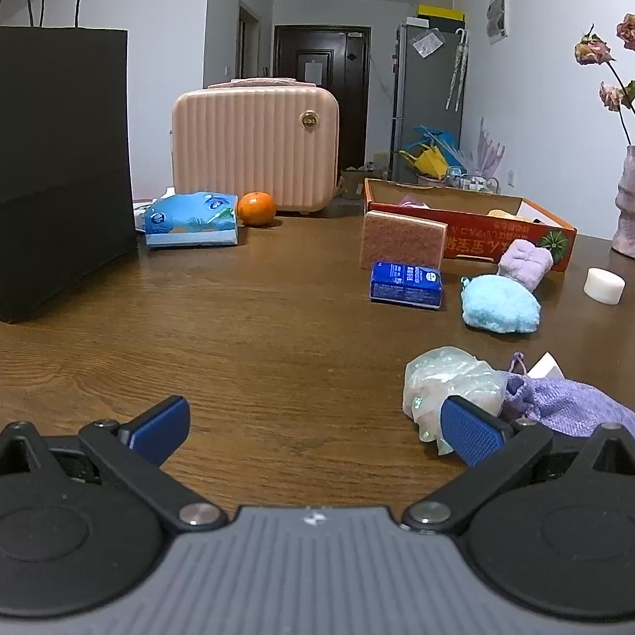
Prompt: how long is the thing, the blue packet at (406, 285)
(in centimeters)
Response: My estimate is 7.5 cm.

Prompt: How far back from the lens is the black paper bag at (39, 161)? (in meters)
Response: It's 0.332 m away.

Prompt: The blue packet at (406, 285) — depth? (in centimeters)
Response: The blue packet at (406, 285) sits about 39.3 cm away.

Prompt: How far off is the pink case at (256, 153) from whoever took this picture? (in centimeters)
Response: It's 65.5 cm away.

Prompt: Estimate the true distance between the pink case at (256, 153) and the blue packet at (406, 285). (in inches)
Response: It's about 16.1 in.

